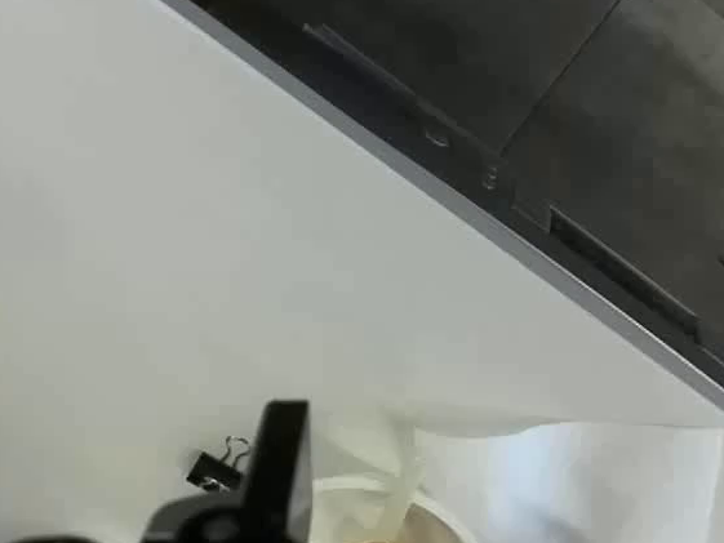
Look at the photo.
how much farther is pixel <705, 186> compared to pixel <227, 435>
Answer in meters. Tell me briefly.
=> Close to 0.78 m.
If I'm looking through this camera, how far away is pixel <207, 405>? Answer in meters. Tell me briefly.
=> About 0.55 m.
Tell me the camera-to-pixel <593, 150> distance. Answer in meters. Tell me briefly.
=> Looks like 1.34 m.
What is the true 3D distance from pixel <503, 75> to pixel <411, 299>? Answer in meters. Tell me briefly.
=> It comes to 0.87 m.
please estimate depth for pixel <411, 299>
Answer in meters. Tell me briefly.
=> About 0.51 m.
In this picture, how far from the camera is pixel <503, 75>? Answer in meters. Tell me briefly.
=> Around 1.32 m.
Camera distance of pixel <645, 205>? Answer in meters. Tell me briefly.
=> About 1.36 m from the camera.
